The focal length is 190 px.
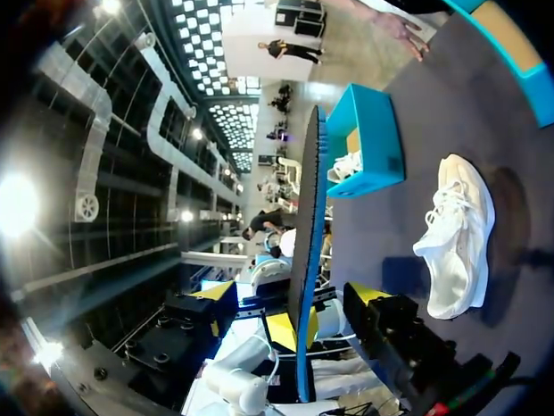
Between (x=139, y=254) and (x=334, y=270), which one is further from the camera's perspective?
(x=139, y=254)

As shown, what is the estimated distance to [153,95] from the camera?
13.238 feet

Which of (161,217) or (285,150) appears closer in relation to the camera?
(161,217)

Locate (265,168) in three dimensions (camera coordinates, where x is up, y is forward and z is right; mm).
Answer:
(1568, 7307, -468)

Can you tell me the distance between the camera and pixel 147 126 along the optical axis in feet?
13.82

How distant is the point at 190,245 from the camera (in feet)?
23.70

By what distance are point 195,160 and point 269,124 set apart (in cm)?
335.2

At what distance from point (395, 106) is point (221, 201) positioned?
25.554ft

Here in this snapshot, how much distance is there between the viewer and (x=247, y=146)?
7526mm

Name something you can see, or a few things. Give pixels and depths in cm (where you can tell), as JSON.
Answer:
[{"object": "insole", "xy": [310, 211]}, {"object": "teal box", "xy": [384, 129], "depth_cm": 42.6}]

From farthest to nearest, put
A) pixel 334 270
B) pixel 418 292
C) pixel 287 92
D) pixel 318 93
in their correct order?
pixel 287 92
pixel 318 93
pixel 334 270
pixel 418 292

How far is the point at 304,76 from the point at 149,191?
6.06m

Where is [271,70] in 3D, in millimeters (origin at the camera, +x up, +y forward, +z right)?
(4343, 4757, -263)

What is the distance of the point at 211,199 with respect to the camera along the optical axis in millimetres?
7680

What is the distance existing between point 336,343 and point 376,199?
252.3 cm

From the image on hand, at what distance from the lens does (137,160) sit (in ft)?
13.78

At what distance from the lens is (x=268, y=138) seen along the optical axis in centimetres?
710.5

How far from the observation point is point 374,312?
68 mm
